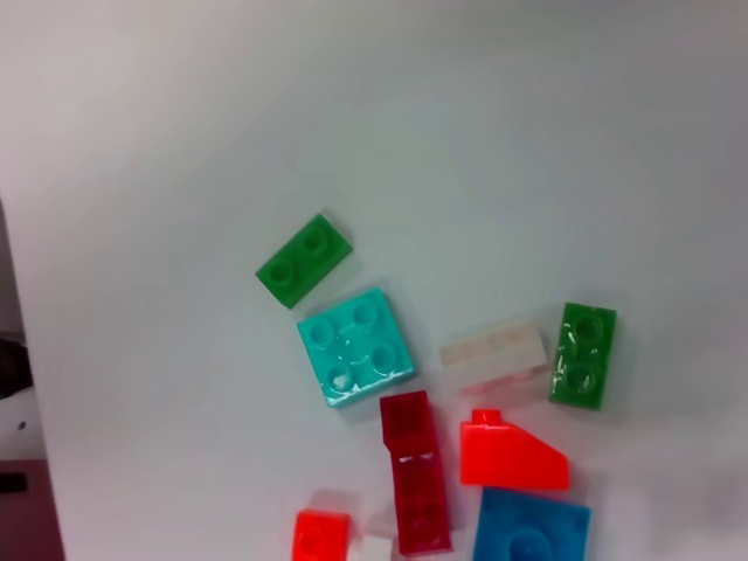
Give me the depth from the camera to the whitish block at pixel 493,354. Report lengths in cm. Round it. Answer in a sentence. The camera is separated from the whitish block at pixel 493,354 by 22 centimeters.
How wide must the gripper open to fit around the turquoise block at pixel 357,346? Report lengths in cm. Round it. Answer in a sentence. The real width of the turquoise block at pixel 357,346 is roughly 3 centimeters.
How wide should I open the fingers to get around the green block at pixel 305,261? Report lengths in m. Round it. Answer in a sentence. The true width of the green block at pixel 305,261 is 0.02 meters.
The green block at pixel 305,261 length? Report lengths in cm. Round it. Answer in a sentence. The maximum extent of the green block at pixel 305,261 is roughly 3 centimeters.
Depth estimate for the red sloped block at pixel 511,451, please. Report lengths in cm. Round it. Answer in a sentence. Seen from the camera, the red sloped block at pixel 511,451 lies at a depth of 21 centimeters.
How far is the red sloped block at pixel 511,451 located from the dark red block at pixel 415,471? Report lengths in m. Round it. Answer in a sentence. The distance separating the red sloped block at pixel 511,451 and the dark red block at pixel 415,471 is roughly 0.03 meters.
